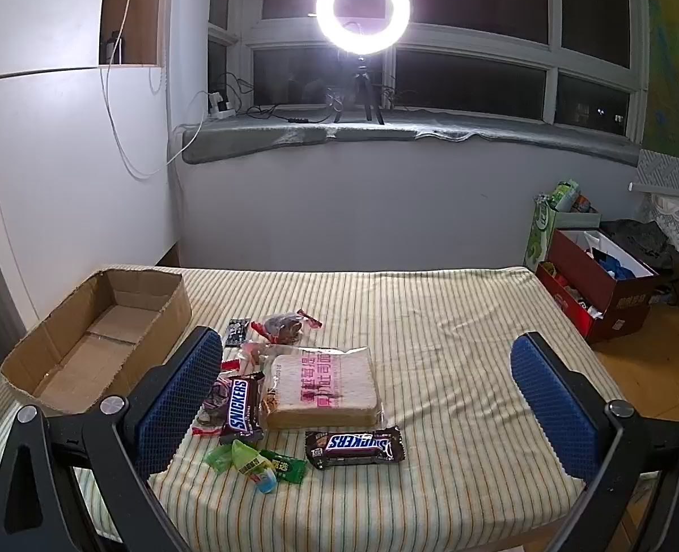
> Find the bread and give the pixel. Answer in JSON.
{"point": [322, 389]}
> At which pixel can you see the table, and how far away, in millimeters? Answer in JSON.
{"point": [448, 327], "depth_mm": 451}
